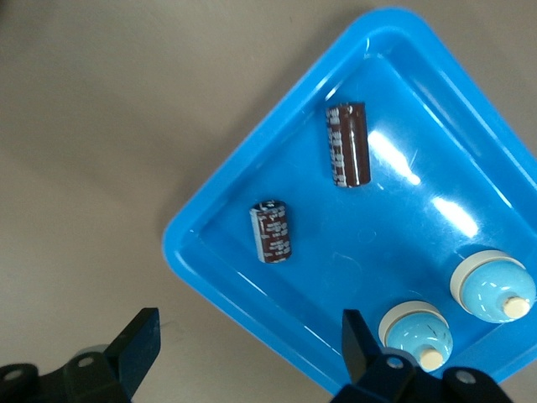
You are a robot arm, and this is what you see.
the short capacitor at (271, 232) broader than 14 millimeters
yep
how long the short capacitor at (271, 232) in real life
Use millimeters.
51 millimeters
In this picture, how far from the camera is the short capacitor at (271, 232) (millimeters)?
263 millimeters
